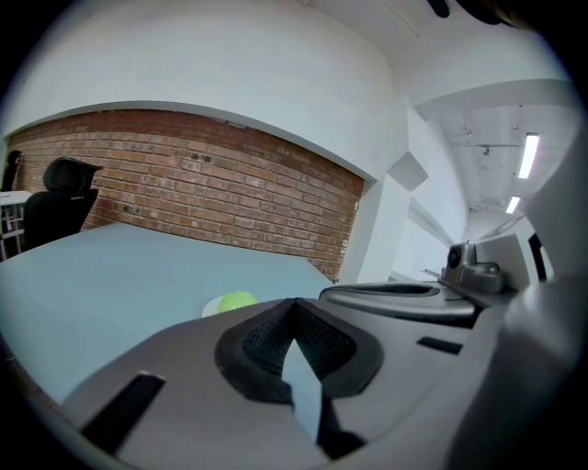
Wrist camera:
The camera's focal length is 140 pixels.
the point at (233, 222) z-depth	28.4 inches
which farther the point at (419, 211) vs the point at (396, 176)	The point at (419, 211)
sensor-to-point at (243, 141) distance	25.7 inches
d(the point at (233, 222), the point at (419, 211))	69.9 inches
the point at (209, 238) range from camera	27.1 inches
